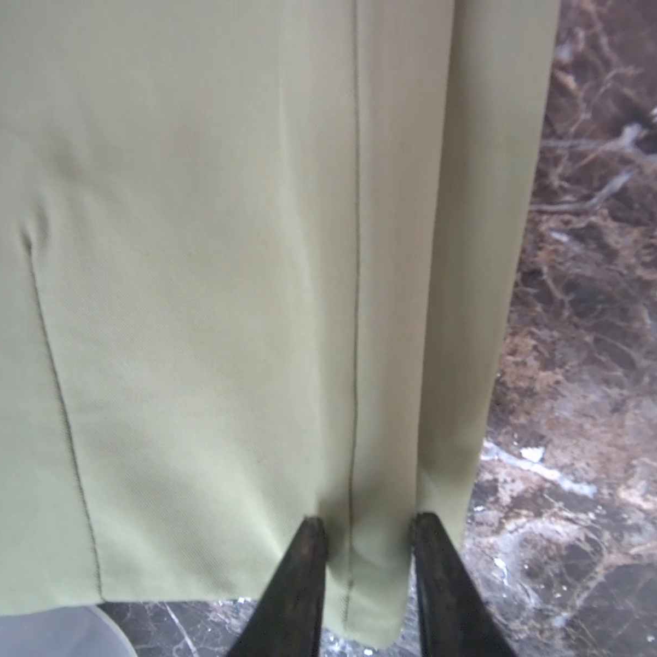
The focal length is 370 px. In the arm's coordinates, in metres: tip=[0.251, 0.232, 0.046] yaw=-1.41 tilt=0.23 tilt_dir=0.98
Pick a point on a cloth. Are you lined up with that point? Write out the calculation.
Cloth: pixel (186, 213)
Where the gripper would land: (367, 533)
Gap right in the picture ~ -0.049 m
Gap up in the picture ~ 0.075 m
Picture right, in the arm's axes = (cos(yaw), sin(yaw)) = (cos(-1.41), sin(-1.41)) = (0.160, -0.987)
Picture up, in the arm's axes = (-sin(yaw), cos(yaw)) = (0.987, 0.160)
Move = gap right * picture right + gap up * picture up = -0.049 * (0.160, -0.987) + 0.075 * (0.987, 0.160) = (0.066, 0.060) m
Goal = tip + move = (0.251, 0.232) + (0.066, 0.060) = (0.317, 0.292) m
Length of the move = sqrt(0.066**2 + 0.060**2) = 0.089 m
Lined up (within 0.02 m)? 0.089 >= 0.02, so no
